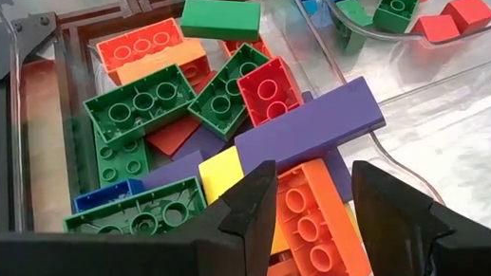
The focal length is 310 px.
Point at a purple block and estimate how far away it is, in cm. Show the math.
Position in the image: (292, 139)
Edges: (241, 164), (374, 100)
Size in the image = sqrt((374 - 241)^2 + (164 - 100)^2) = 148 px
True size: about 7.4 cm
Distance from the camera = focal length * true size / size in the image = 310 * 7.4 / 148 = 15.5 cm
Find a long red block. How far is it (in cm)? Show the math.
Position in the image: (268, 86)
Edges: (245, 102), (293, 78)
Size in the image = sqrt((293 - 245)^2 + (102 - 78)^2) = 54 px
True size: about 3.3 cm
Distance from the camera = focal length * true size / size in the image = 310 * 3.3 / 54 = 18.9 cm
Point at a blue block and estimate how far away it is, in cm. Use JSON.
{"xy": [86, 201], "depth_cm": 17.5}
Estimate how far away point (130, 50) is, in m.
0.24
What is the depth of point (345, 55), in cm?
28.2
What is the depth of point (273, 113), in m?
0.18
